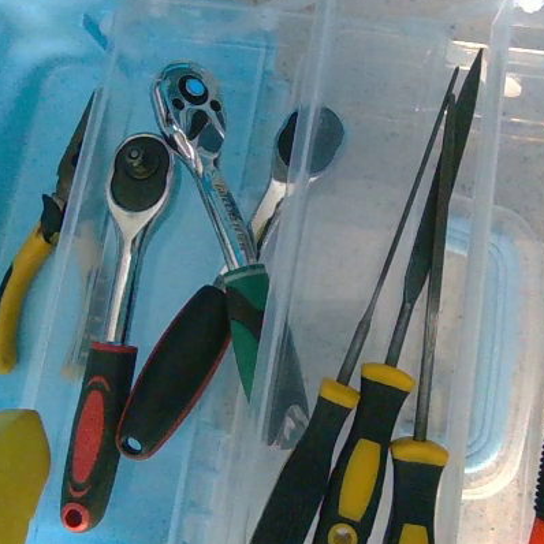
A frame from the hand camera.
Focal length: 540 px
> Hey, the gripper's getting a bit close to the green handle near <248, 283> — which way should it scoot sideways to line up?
left
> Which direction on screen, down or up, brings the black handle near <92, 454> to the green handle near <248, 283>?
up
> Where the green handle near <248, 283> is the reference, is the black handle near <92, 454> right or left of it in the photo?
left
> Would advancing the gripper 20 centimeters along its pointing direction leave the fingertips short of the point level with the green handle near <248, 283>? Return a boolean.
false
